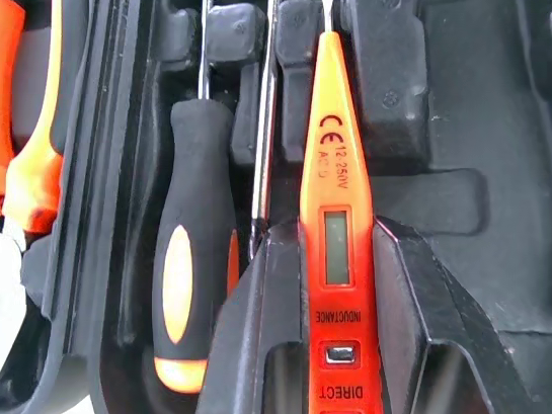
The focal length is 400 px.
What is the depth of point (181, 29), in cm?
12.8
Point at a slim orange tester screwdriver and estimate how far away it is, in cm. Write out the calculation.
Location: (336, 213)
Edge pixels: (300, 211), (372, 209)
Span in the image = sqrt((372 - 300)^2 + (211 - 209)^2) = 72 px
Real span: about 1.6 cm
Distance = focal length * real span / span in the image = 400 * 1.6 / 72 = 8.9 cm
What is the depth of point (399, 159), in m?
0.110
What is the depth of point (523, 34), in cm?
11.4
